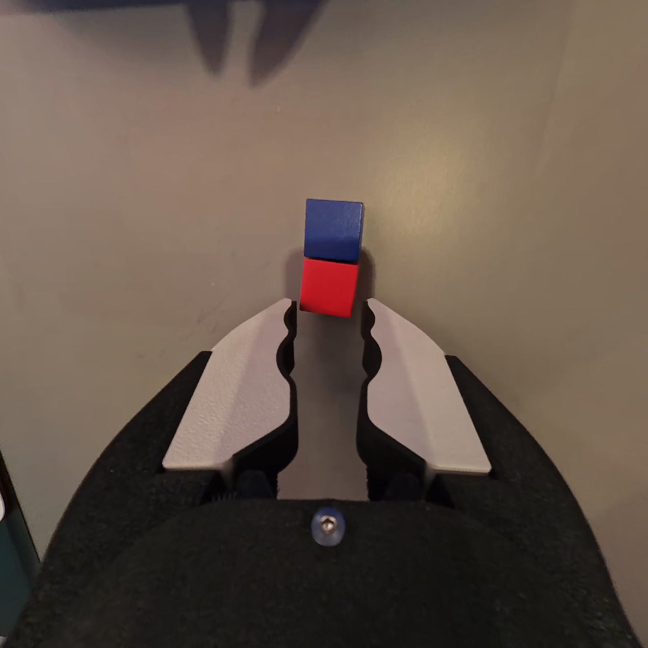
**Which object lies further away from the lens, the surface at column 477, row 382 or the surface at column 510, row 303? Answer in a sentence.**
Between the surface at column 477, row 382 and the surface at column 510, row 303, the more distant from the lens is the surface at column 510, row 303.

**Depth of the surface at column 192, row 184 from the viewer? Answer in a sentence.**
The camera's distance to the surface at column 192, row 184 comes out to 0.160 m.

**distance camera the surface at column 12, row 67
Answer in a sentence.**
From the viewpoint of this photo, the surface at column 12, row 67 is 0.158 m away.

